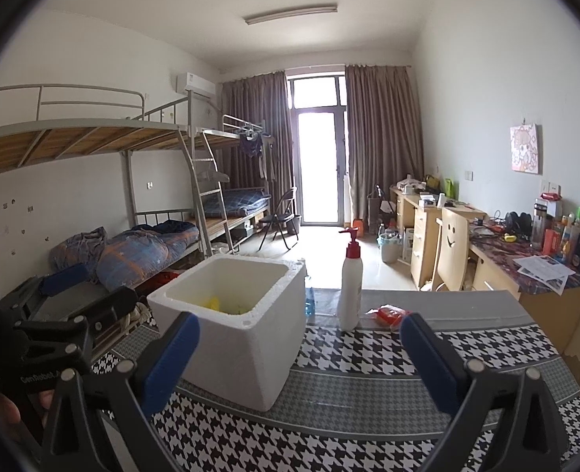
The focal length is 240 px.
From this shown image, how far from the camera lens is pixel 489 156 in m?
1.31

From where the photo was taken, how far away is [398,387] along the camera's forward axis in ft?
0.92

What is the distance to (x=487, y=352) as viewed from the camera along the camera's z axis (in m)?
0.29

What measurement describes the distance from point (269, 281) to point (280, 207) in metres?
3.07

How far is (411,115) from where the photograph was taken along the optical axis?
9.999 ft

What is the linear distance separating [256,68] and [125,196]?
301.2 centimetres

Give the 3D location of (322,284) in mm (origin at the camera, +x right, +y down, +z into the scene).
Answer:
(296, 439, 2168)

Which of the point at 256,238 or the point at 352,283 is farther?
the point at 256,238

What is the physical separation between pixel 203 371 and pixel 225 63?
15.025 feet

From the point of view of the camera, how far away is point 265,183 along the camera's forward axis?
3.69 meters

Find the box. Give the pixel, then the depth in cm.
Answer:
(236, 331), 21.9 cm

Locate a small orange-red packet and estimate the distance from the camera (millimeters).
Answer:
[392,314], 424 millimeters

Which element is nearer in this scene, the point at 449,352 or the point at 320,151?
the point at 449,352

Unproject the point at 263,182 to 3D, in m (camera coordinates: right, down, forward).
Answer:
(-0.423, -0.847, 3.747)

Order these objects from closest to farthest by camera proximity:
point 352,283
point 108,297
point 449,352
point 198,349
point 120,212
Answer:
point 449,352, point 108,297, point 198,349, point 352,283, point 120,212

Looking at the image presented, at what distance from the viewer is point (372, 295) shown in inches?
21.37

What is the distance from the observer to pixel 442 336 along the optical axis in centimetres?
36.4

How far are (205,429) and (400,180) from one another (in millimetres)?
3828

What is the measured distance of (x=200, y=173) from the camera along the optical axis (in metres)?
2.17
